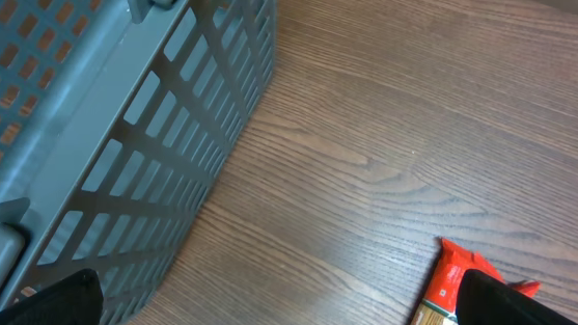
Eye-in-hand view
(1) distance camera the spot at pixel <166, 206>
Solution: That's 24.8 cm.
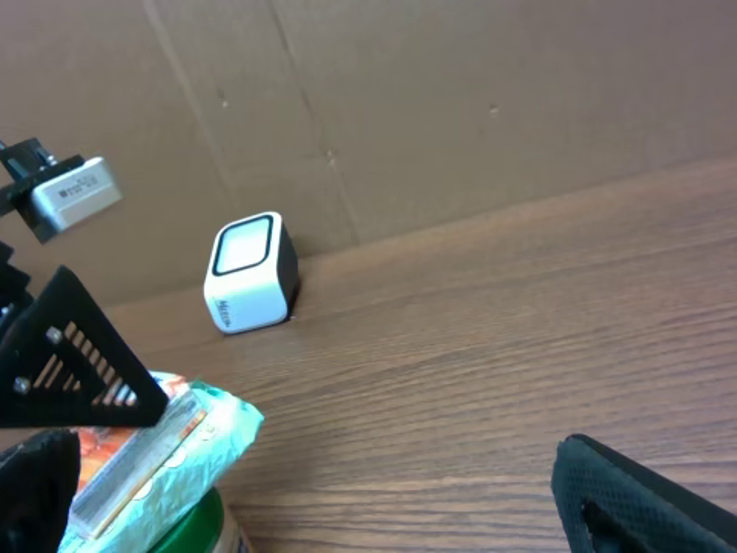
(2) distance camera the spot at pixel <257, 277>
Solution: That's 51.3 cm.
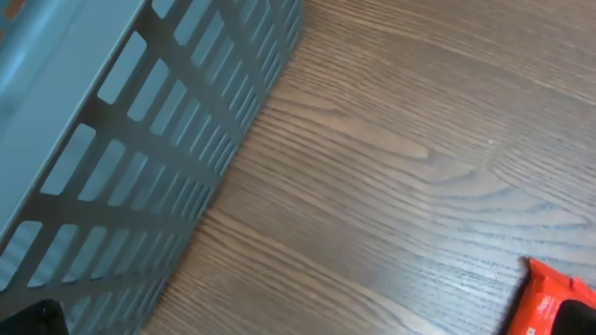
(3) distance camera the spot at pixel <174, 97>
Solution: That's 20.1 cm.
